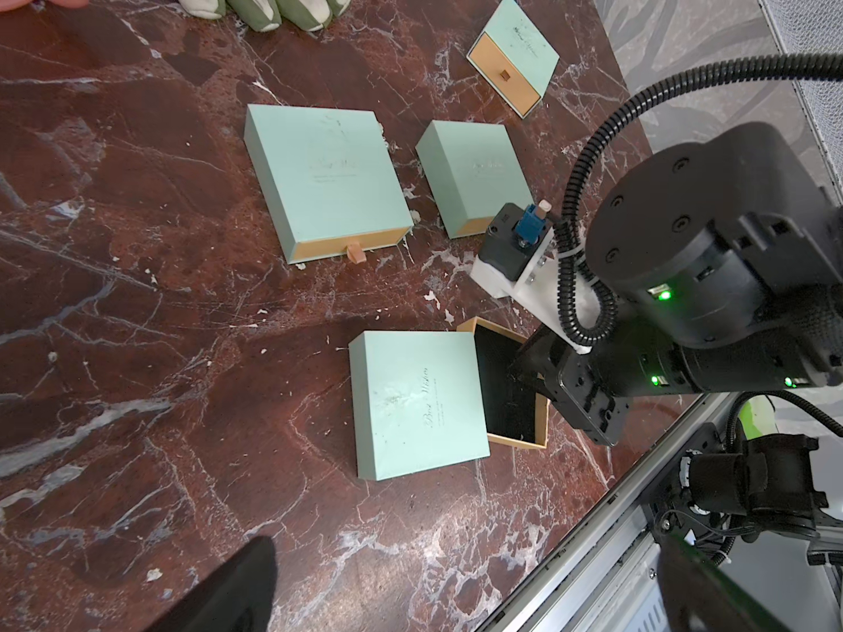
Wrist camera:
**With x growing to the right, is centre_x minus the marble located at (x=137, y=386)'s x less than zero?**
no

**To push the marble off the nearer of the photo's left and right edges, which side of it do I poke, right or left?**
right

